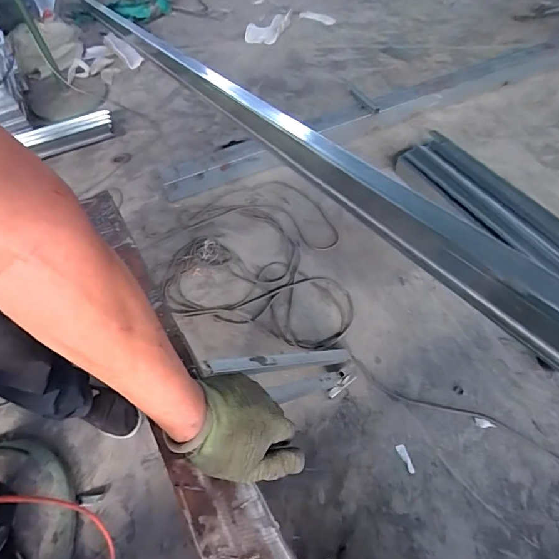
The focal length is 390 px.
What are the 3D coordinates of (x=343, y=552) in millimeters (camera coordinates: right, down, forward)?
(145, 623, 902)

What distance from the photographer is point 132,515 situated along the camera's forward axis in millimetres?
968

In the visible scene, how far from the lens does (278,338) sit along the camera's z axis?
122.9 centimetres

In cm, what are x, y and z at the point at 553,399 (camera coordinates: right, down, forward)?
(73.9, 32.4, 107.1)

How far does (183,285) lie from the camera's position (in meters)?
1.361

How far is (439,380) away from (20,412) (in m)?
1.213

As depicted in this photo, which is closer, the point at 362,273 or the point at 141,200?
the point at 362,273

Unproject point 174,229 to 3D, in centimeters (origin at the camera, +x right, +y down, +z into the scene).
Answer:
(-41.8, -20.1, 153.6)

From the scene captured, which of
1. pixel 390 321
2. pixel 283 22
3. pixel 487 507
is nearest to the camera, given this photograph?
pixel 487 507

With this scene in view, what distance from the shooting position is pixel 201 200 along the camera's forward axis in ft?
5.187

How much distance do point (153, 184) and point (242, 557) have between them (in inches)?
59.54

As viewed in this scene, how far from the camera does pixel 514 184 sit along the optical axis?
5.020ft

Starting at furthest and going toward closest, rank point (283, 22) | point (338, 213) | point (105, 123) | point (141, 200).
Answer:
point (283, 22) → point (105, 123) → point (141, 200) → point (338, 213)

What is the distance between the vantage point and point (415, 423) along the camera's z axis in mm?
1065

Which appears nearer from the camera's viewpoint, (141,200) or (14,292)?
(14,292)

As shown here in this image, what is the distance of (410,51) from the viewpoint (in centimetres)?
209.8

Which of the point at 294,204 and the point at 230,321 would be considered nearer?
the point at 230,321

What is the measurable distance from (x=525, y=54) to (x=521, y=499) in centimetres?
200.4

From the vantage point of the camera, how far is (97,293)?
0.851 ft

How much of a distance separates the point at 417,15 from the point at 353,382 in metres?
2.254

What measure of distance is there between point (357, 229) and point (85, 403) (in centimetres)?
102.9

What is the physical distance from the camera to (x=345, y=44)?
2274 millimetres

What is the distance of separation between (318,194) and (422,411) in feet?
2.778
